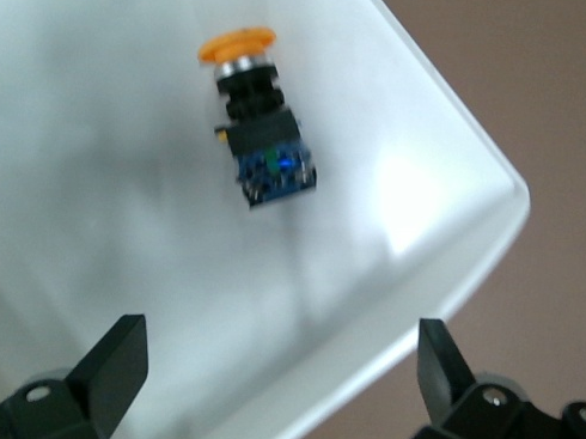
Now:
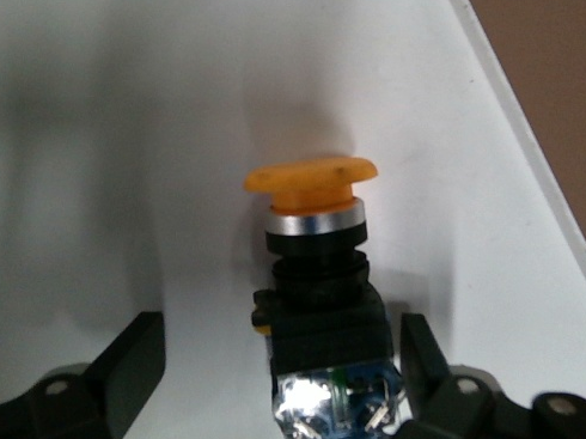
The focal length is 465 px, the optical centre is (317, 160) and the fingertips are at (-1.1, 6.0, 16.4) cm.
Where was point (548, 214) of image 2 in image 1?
[406, 50]
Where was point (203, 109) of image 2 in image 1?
[173, 22]
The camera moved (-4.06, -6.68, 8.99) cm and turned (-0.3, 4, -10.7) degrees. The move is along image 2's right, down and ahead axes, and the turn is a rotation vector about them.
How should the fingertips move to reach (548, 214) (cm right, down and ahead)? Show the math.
Same point in image 1: (406, 50)
Lens distortion: small
Corrected for the turn = (406, 50) rotated by (0.3, -4, 10.7) degrees = (392, 64)
Parallax in x = 392 - 548 = -156 px
Pixels from centre = 392 - 317 = 75 px
Depth = (focal length * move right - pixels from centre * move ahead) / parallax = (465 * (-4.06) - 75 * 8.99) / (-156) = (-1887.9 - 674.25) / (-156) = -2562.15 / (-156) = 16.4 cm
Right of the camera = (x - centre x) * depth / focal length = (548 - 317) * 16.4 / 465 = 8.1 cm
Down from the camera = (y - centre y) * depth / focal length = (214 - 160) * 16.4 / 465 = 1.9 cm
From the fingertips = (right, down, depth) - fingertips = (8.1, 1.9, 16.4) - (-1.1, 6.0, 16.4) = (9.2, -4.1, 0.0) cm
Between the fingers? no
